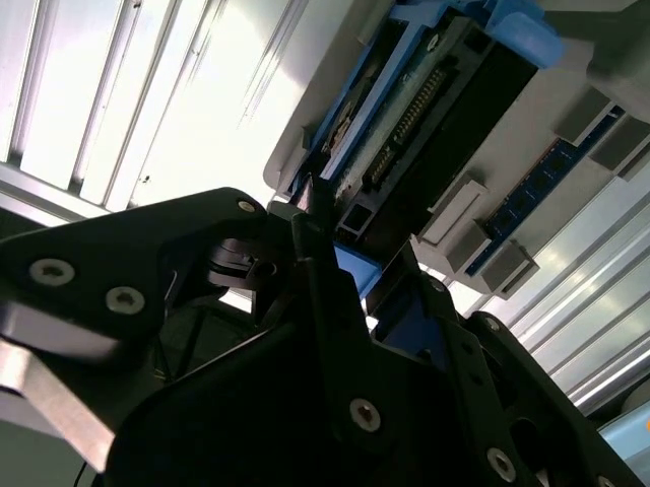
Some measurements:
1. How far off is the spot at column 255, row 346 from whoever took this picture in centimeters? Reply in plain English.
Somewhere near 7.9cm.
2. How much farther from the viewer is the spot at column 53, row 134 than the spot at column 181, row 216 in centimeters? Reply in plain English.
The gap is 16.4cm.
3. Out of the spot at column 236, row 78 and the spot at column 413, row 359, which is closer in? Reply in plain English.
The spot at column 413, row 359, it seems.
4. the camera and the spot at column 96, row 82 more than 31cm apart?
No
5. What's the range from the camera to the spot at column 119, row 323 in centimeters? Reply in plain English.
Roughly 6.5cm.
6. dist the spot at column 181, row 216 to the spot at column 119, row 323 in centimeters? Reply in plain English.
Roughly 3.6cm in a straight line.
